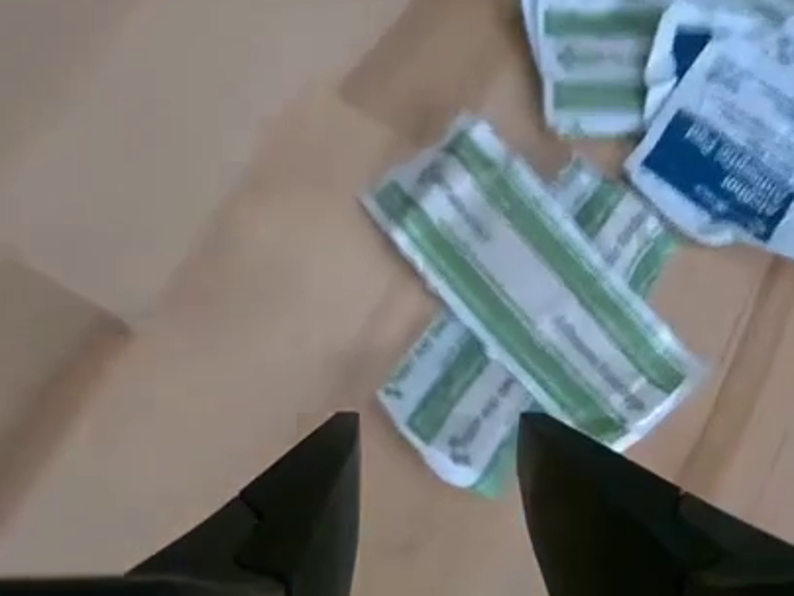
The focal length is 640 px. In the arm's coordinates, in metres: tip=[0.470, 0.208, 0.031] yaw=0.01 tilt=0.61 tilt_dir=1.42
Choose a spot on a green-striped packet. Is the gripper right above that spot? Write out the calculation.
Green-striped packet: pixel (557, 343)
Going straight down, the gripper lands at: (417, 448)
Offset right in the image ≈ 0.033 m
Offset up in the image ≈ 0.024 m
Image right, in the arm's axes = (cos(yaw), sin(yaw)) = (cos(0.01), sin(0.01)) = (1.000, 0.010)
Image up, in the arm's axes = (-sin(yaw), cos(yaw)) = (-0.010, 1.000)
Move = offset right * image right + offset up * image up = 0.033 * (1.000, 0.010) + 0.024 * (-0.010, 1.000) = (0.033, 0.024) m
Target = tip + move = (0.470, 0.208) + (0.033, 0.024) = (0.503, 0.232) m
Length of the move = sqrt(0.033^2 + 0.024^2) = 0.041 m
Lined up (within 0.02 m)? 0.041 >= 0.02, so no
